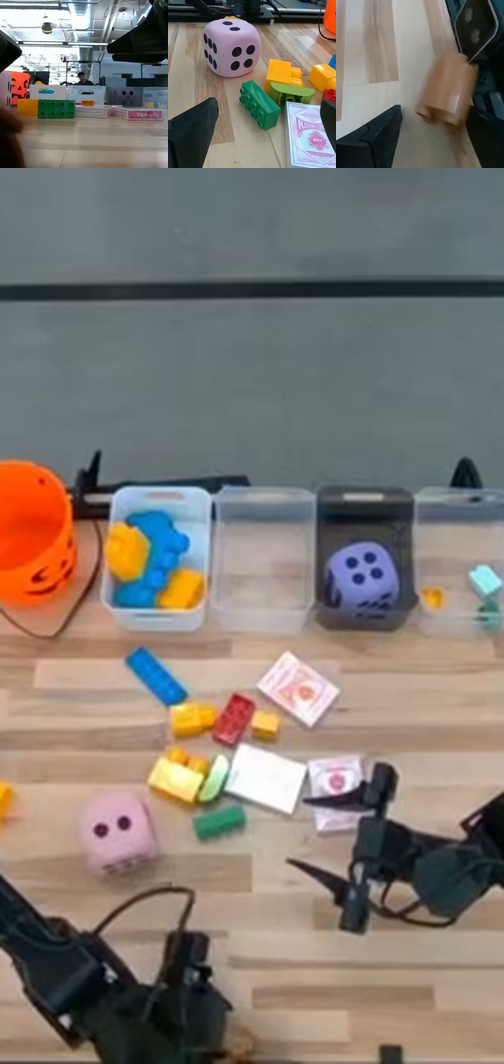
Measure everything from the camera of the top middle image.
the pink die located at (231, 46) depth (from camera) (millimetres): 269
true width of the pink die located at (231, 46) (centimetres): 10
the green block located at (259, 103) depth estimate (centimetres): 22
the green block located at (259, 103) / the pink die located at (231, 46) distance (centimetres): 10
